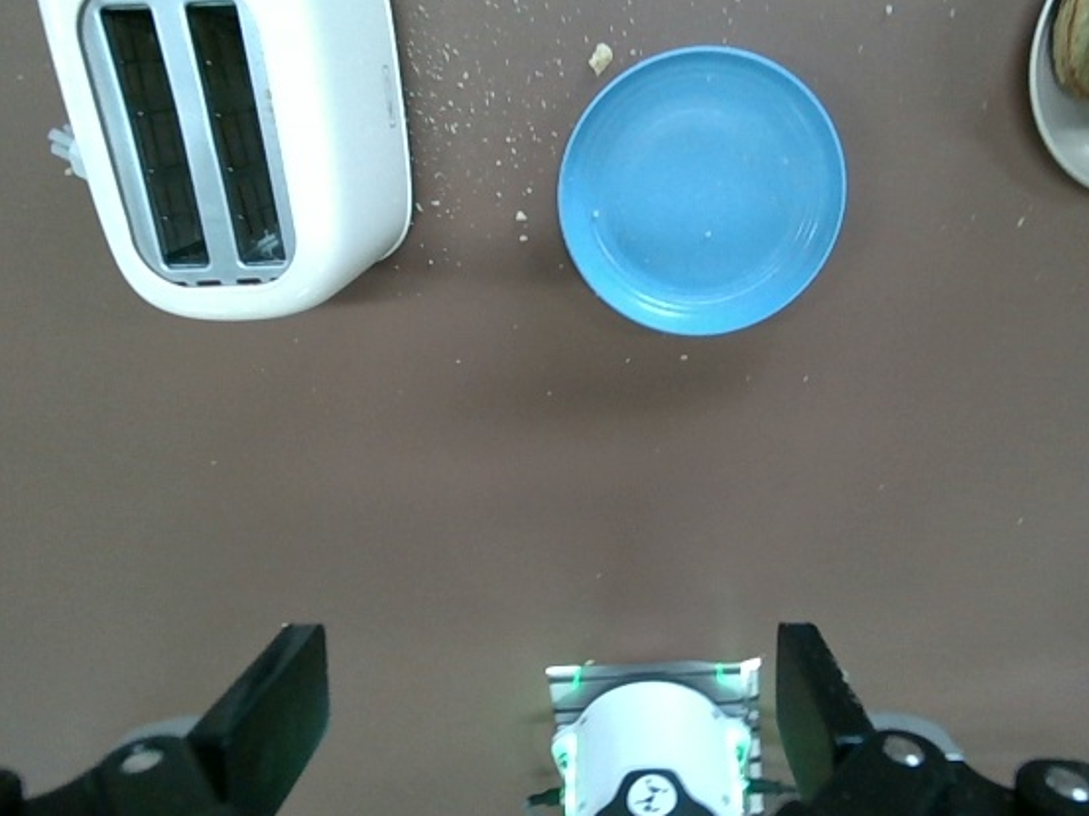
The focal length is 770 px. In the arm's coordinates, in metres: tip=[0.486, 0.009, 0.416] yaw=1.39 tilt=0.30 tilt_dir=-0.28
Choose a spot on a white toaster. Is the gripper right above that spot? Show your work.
White toaster: pixel (217, 6)
Going straight down, the gripper lands at: (604, 218)
Gap right in the picture ~ -0.183 m
Gap up in the picture ~ 0.138 m
Picture right, in the arm's axes = (cos(yaw), sin(yaw)) = (cos(1.39), sin(1.39)) = (0.180, 0.984)
Picture up, in the arm's axes = (-sin(yaw), cos(yaw)) = (-0.984, 0.180)
Move = gap right * picture right + gap up * picture up = -0.183 * (0.180, 0.984) + 0.138 * (-0.984, 0.180) = (-0.169, -0.155) m
Target = tip + move = (0.486, 0.009) + (-0.169, -0.155) = (0.317, -0.146) m
Distance to move = sqrt((-0.169)**2 + (-0.155)**2) = 0.229 m
Lined up (within 0.02 m)? 0.229 >= 0.02, so no
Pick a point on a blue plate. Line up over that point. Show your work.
Blue plate: pixel (704, 166)
Going straight down, the gripper lands at: (604, 218)
Gap right in the picture ~ 0.070 m
Gap up in the picture ~ 0.036 m
Picture right, in the arm's axes = (cos(yaw), sin(yaw)) = (cos(1.39), sin(1.39)) = (0.180, 0.984)
Picture up, in the arm's axes = (-sin(yaw), cos(yaw)) = (-0.984, 0.180)
Move = gap right * picture right + gap up * picture up = 0.070 * (0.180, 0.984) + 0.036 * (-0.984, 0.180) = (-0.023, 0.075) m
Target = tip + move = (0.486, 0.009) + (-0.023, 0.075) = (0.463, 0.084) m
Distance to move = sqrt((-0.023)**2 + 0.075**2) = 0.078 m
Lined up before the move (within 0.02 m)? 0.078 >= 0.02, so no
